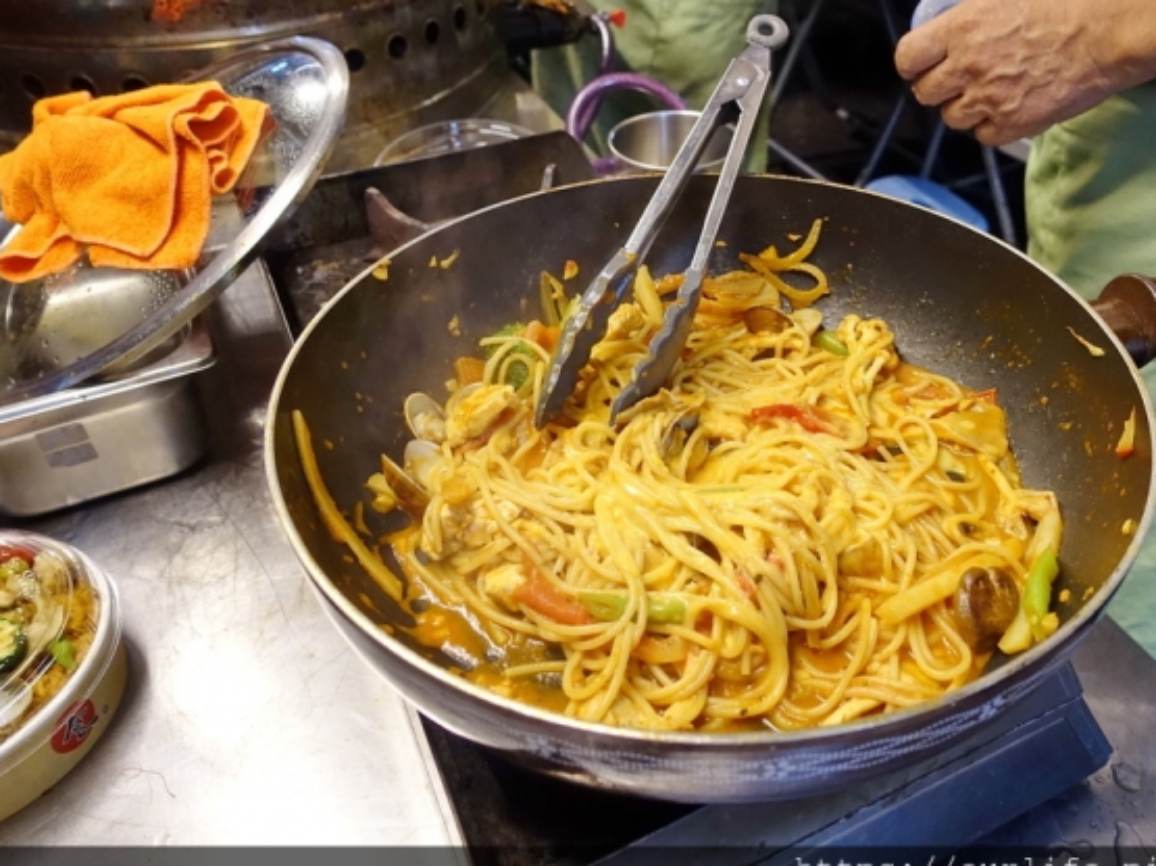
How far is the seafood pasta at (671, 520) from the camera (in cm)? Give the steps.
Endpoints: (320, 511), (1059, 511)
True span ≈ 32.0 cm
Span in the image = 1059 − 320 = 739 px
Focal length ≈ 1170 px
Distance = focal length × true span ÷ span in the image = 1170 × 32.0 ÷ 739 = 50.7 cm
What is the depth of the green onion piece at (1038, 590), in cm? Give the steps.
Endpoints: (1048, 548), (1032, 623)
True span ≈ 3.1 cm
Span in the image = √((1048 − 1032)² + (623 − 548)²) = 77 px
Distance = focal length × true span ÷ span in the image = 1170 × 3.1 ÷ 77 = 47.1 cm
